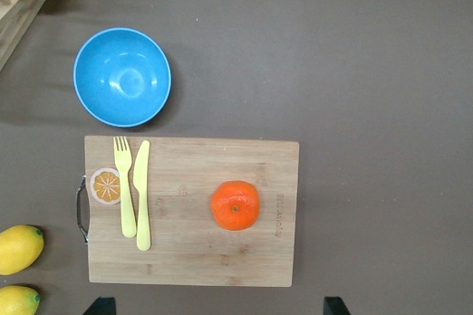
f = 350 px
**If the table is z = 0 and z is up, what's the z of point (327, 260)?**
0.0 inches

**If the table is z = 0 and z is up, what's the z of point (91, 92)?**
1.5 inches

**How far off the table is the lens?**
21.8 inches

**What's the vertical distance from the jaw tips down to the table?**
15.6 inches

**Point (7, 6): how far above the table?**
1.7 inches

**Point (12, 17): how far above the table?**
1.1 inches

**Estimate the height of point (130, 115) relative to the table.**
1.0 inches

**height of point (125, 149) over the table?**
0.7 inches

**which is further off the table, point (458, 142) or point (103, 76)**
Point (103, 76)

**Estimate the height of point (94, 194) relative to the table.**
0.6 inches

